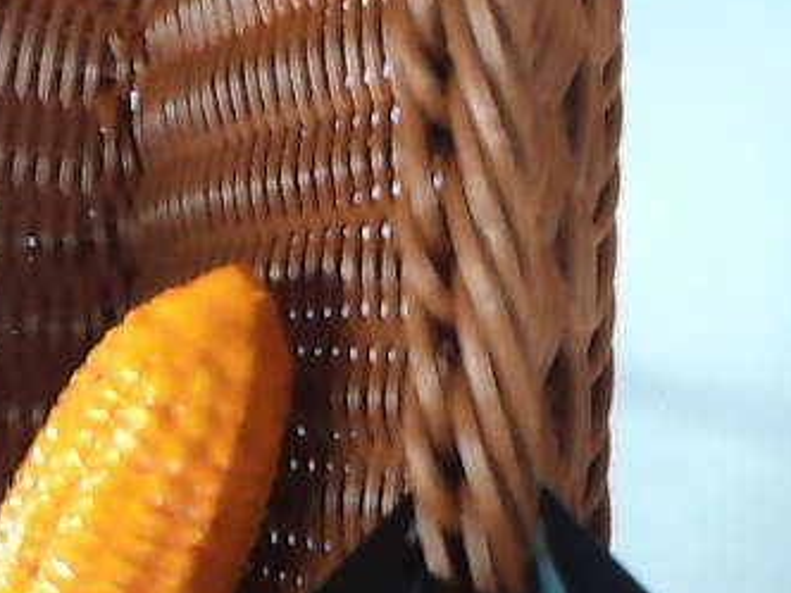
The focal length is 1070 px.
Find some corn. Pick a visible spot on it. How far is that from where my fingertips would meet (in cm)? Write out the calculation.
Where the fingertips would meet: pixel (477, 518), depth ≈ 13.4 cm
Corn: pixel (129, 506), depth ≈ 18.3 cm
Ahead = object depth - fingertip depth = 18.3 - 13.4 = 4.9 cm
Right of the fingertips ≈ -5.9 cm
Down from the fingertips ≈ 0.7 cm
Total distance = sqrt(ahead^2 + right^2 + down^2) = sqrt(4.9^2 + (-5.9)^2 + 0.7^2) = 7.7 cm
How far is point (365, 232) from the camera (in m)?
0.208
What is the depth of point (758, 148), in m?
0.321
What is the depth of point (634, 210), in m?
0.338
